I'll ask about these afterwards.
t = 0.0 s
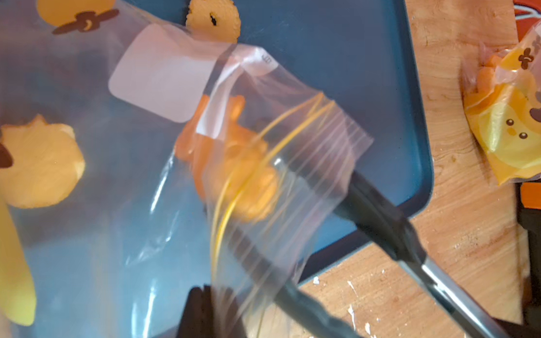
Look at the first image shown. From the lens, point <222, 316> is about 0.09 m away.
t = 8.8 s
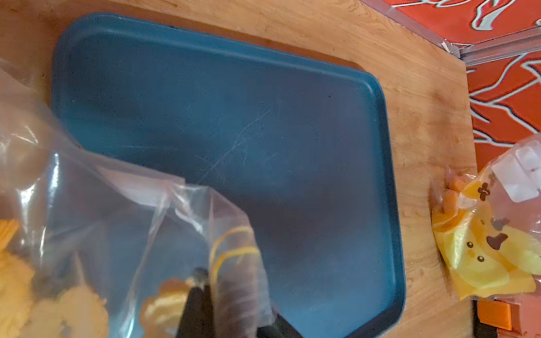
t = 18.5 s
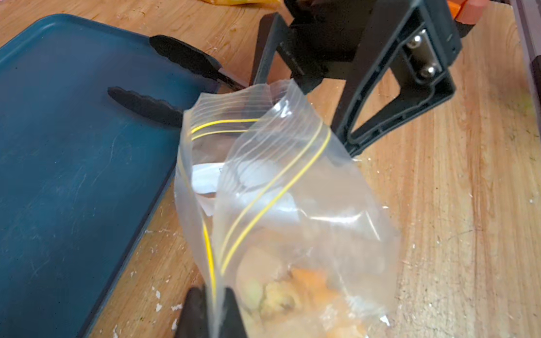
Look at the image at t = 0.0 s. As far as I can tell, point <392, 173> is 0.35 m from the camera.
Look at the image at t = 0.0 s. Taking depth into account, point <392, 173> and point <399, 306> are 0.12 m apart.
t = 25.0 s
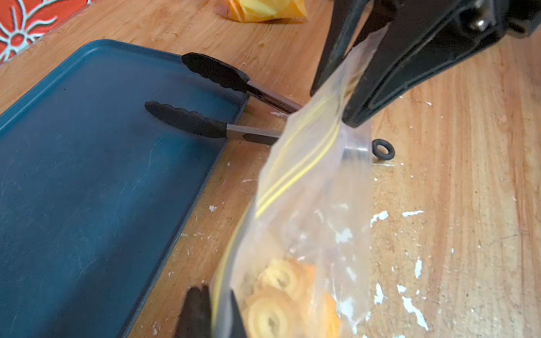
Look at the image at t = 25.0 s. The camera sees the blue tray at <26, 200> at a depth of 0.29 m.
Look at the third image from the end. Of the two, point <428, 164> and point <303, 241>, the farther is point <428, 164>.
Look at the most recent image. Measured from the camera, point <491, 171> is 0.36 m away.
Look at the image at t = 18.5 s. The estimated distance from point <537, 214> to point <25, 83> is 0.53 m.
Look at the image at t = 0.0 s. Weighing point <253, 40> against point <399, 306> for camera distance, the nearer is point <253, 40>.
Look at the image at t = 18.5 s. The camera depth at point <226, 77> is 0.36 m.
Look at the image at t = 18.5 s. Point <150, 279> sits 0.25 m from the camera.
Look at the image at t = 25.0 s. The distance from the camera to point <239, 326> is 0.08 m.
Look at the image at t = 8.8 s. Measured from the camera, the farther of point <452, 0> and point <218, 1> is point <452, 0>.
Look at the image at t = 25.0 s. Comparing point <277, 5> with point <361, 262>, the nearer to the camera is point <361, 262>.
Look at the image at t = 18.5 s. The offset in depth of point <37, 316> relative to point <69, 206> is -0.04 m.
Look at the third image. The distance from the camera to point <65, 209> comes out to 0.26 m.
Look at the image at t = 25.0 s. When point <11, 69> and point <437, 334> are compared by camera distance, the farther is point <11, 69>.
